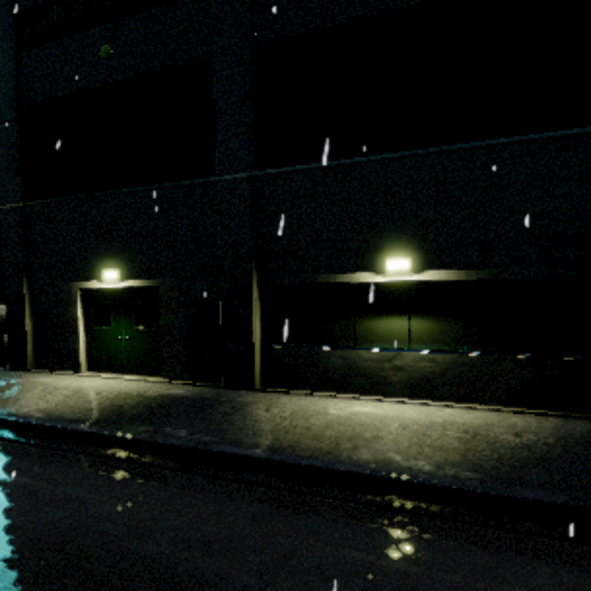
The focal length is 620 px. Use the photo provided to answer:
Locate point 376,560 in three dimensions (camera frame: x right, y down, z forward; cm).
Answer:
(76, 264, 612)

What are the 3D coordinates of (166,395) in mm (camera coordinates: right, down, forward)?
(-3087, 2406, 14217)

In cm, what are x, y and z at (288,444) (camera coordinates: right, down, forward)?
(-18, 274, 1118)

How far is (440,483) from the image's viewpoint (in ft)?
25.1

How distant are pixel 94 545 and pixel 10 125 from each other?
51.0 ft

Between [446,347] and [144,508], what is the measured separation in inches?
305

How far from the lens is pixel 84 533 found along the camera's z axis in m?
6.56

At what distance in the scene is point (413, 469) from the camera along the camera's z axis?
32.0 ft

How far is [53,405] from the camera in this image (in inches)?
566

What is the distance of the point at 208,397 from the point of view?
14.0 meters

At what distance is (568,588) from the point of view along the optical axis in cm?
570

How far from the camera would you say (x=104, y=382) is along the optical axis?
1620cm

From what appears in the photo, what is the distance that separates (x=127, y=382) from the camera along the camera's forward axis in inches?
638

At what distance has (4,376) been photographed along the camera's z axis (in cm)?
1740

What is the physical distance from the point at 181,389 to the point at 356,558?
9489mm
